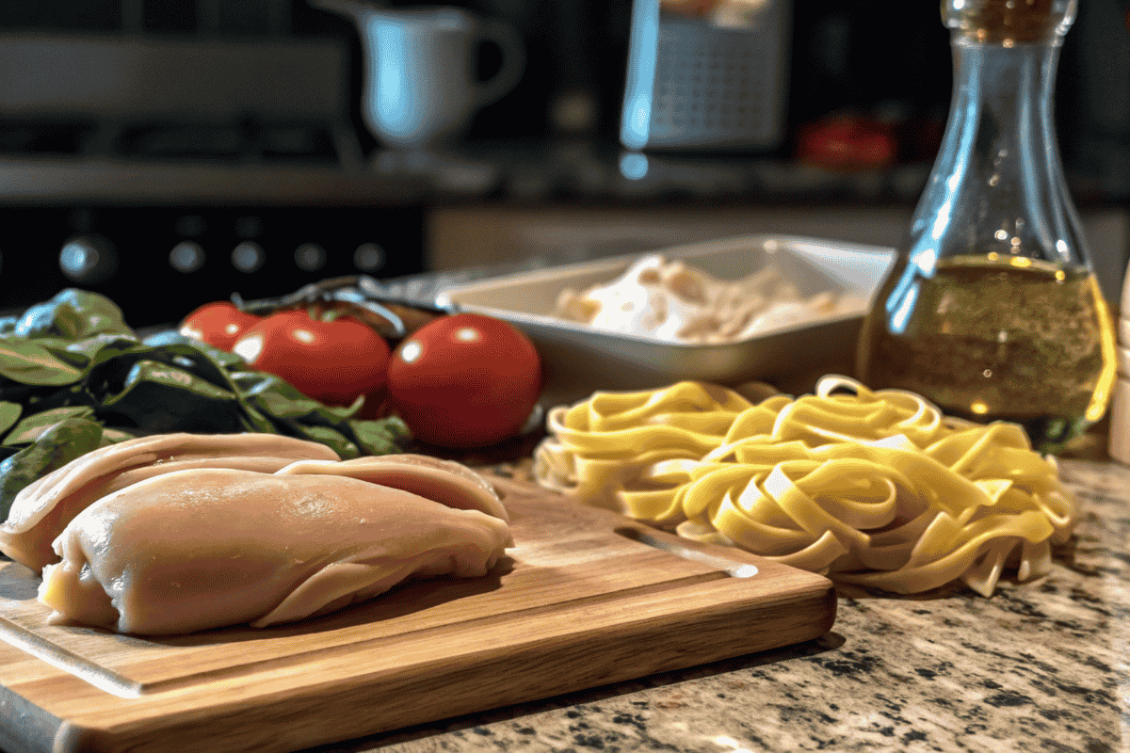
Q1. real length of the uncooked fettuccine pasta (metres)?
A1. 0.220 m

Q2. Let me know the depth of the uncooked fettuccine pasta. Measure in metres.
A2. 0.753 m

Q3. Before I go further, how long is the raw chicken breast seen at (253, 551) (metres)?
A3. 0.165 m

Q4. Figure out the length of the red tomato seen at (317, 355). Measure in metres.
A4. 0.071 m

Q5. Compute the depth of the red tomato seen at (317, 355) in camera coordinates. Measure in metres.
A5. 0.894 m

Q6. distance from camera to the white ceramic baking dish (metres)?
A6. 0.867 m

